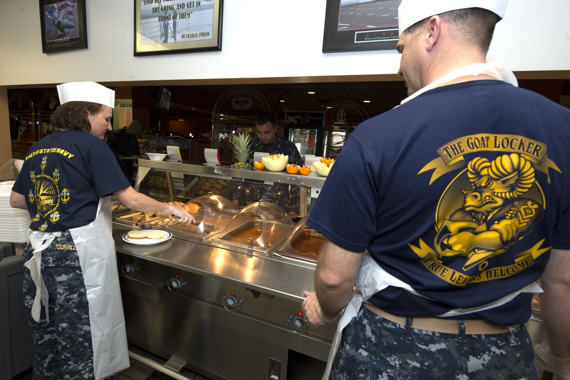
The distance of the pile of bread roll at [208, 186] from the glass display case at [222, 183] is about 0.3 feet.
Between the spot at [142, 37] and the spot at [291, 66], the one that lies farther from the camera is the spot at [142, 37].
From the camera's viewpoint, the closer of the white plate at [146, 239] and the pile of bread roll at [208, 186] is the white plate.
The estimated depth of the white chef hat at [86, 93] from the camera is 5.4 feet.
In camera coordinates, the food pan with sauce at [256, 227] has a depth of 6.7 feet.
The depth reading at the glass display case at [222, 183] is 7.2 feet.
